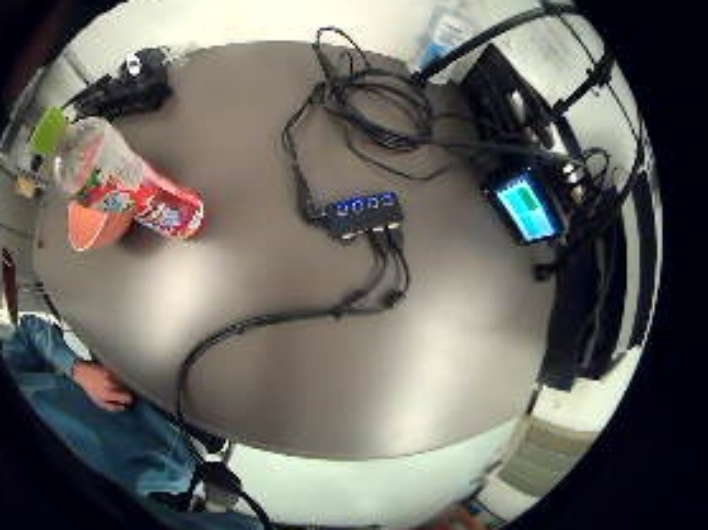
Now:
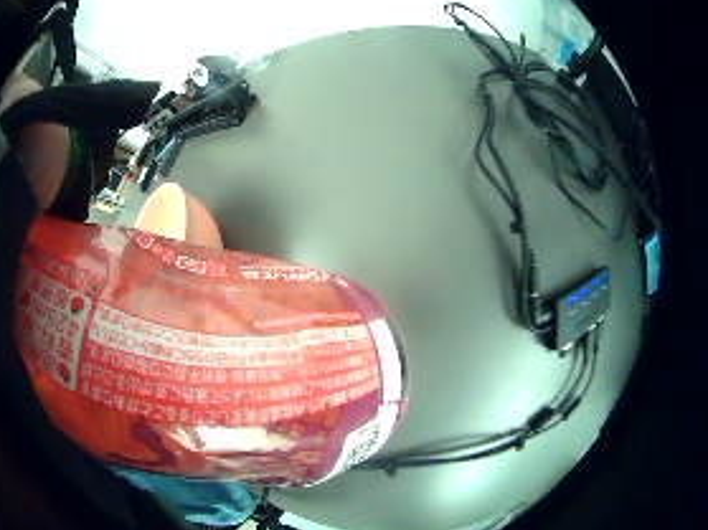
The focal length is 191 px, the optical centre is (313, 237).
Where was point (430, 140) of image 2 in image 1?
[261, 124]
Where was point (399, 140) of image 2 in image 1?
[244, 124]
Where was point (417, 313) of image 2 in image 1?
[236, 213]
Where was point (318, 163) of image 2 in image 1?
[197, 138]
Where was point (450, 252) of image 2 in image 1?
[256, 181]
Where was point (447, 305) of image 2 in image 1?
[252, 208]
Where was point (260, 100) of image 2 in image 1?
[173, 91]
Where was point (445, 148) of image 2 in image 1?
[268, 128]
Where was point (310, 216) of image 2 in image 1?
[187, 168]
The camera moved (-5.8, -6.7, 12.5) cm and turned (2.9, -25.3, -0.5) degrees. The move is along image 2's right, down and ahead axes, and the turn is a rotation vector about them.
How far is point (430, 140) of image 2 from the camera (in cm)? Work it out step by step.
In image 1: (261, 124)
Lens distortion: too large to triangulate
Estimated depth ≈ 13.5 cm
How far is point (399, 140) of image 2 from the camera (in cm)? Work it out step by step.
In image 1: (244, 124)
Lens distortion: too large to triangulate
Estimated depth ≈ 14.7 cm
